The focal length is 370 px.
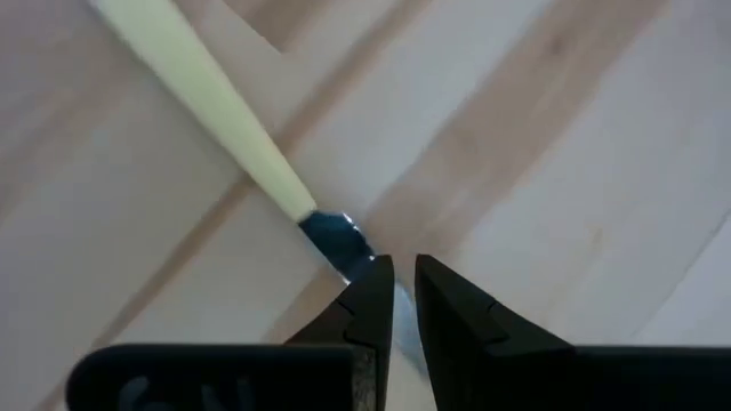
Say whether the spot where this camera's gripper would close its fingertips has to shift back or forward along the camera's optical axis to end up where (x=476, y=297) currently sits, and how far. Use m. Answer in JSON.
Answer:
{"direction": "back", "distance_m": 0.033}

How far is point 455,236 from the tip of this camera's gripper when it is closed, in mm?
43

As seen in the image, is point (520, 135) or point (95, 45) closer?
point (95, 45)

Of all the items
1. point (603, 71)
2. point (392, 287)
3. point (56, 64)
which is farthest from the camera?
point (603, 71)

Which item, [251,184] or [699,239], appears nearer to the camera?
[251,184]

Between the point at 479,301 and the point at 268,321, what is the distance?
89mm

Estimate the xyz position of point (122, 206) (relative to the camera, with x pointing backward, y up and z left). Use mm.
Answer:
(-125, 0, 85)

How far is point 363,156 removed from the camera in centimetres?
13.7

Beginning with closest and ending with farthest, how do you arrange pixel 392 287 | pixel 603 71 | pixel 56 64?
pixel 392 287 < pixel 56 64 < pixel 603 71

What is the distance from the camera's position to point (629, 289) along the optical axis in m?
0.161

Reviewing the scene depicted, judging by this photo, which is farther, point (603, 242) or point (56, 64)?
point (603, 242)

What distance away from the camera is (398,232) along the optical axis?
14.2 centimetres

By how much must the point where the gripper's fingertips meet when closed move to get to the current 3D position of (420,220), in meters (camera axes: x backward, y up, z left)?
(-0.033, 0.013, -0.009)

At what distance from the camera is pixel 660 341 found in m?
0.166

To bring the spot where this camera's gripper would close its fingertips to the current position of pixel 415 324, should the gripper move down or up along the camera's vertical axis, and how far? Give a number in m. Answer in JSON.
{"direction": "down", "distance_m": 0.028}

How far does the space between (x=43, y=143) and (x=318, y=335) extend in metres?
0.122

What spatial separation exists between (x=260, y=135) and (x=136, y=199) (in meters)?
0.048

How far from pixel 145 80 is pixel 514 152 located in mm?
137

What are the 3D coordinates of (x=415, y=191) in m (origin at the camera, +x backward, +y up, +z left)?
(-0.141, 0.006, -0.017)

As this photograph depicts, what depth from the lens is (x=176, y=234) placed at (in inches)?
5.06

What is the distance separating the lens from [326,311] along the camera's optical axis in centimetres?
7.0

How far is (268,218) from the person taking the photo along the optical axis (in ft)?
0.437

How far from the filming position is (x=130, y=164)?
124mm

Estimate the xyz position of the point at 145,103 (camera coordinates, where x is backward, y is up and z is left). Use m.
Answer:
(-0.123, 0.035, 0.076)

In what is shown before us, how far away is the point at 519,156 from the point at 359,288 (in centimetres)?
9.8

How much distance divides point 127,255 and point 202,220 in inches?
1.10

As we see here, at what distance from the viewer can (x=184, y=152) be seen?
12.7 centimetres
